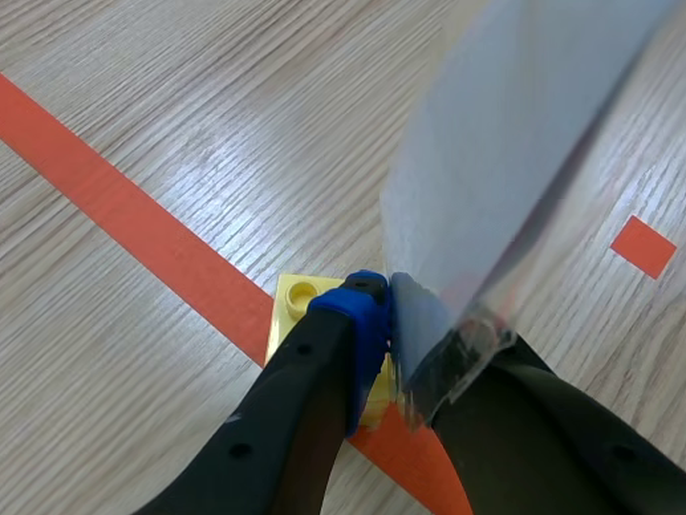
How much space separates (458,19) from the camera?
9.82 inches

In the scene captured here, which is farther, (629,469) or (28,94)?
(28,94)

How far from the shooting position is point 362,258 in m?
0.195

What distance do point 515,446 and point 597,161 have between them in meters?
0.167

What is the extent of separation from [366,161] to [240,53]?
8.0 centimetres

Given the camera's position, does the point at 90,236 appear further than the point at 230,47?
No

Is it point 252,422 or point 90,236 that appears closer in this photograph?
point 252,422

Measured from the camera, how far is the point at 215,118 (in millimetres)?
221

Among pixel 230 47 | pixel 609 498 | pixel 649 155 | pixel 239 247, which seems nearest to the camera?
pixel 609 498

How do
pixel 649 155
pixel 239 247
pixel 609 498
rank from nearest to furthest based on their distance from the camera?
pixel 609 498 < pixel 239 247 < pixel 649 155

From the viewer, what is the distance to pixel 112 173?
8.22 inches

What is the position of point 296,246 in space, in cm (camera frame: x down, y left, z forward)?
(-0.4, 1.7, 19.7)

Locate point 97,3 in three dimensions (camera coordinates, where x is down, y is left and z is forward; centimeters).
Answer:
(-12.0, 11.6, 24.8)

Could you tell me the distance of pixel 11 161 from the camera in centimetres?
21.0

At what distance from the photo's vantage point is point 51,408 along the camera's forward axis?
0.558 feet

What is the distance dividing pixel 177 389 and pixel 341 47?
0.164 metres

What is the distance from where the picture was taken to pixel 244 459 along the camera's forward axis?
0.070m

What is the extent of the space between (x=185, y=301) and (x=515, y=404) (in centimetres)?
13.1

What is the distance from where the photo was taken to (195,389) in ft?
0.570

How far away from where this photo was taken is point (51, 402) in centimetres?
17.1

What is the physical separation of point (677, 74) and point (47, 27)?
0.950 feet

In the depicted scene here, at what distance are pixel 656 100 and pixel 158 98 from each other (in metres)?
0.218

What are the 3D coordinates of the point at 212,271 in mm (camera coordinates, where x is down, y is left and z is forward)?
(5, 48, 192)
